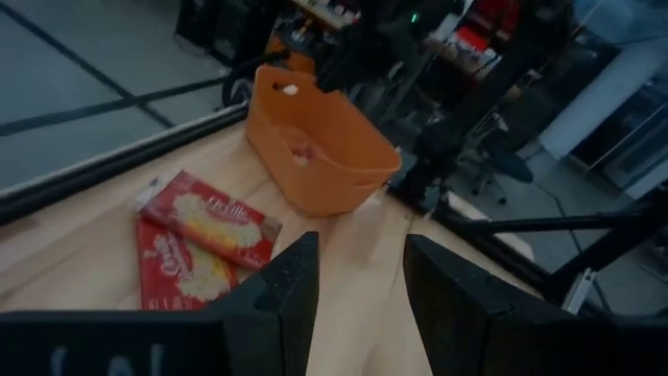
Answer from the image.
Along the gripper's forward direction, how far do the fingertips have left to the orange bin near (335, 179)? Projected onto the approach axis, the distance from the fingertips to the orange bin near (335, 179) comes to 14.6in.
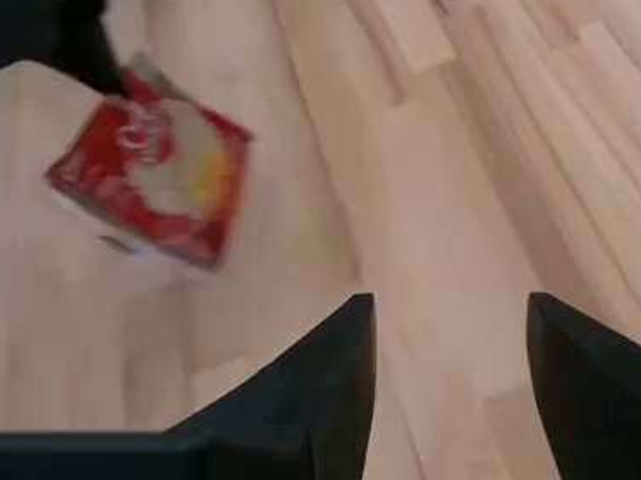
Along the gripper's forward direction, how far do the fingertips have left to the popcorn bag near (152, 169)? Projected onto the approach axis, the distance from the fingertips to the popcorn bag near (152, 169) comes to 9.4in.
